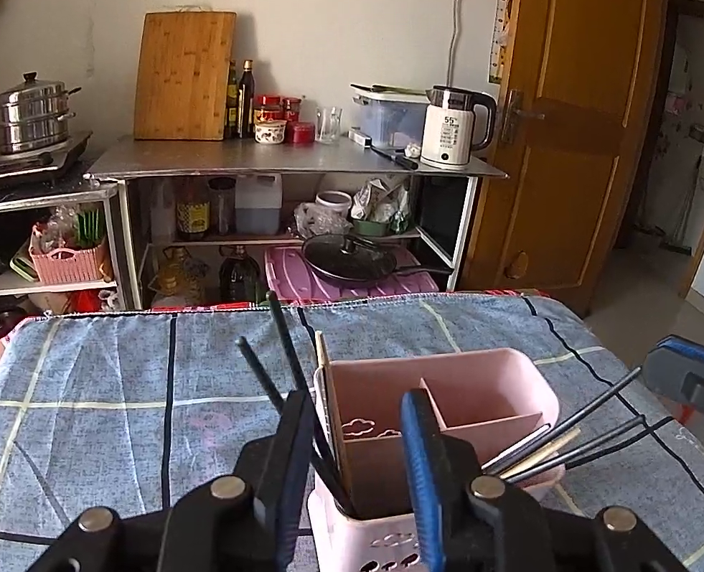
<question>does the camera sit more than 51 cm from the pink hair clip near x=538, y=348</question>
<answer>This photo doesn't show any pink hair clip.</answer>
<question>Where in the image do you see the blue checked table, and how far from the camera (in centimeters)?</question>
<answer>x=89, y=428, 34.8 cm</answer>
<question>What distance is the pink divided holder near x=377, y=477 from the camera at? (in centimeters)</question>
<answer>25.0 cm or so.</answer>
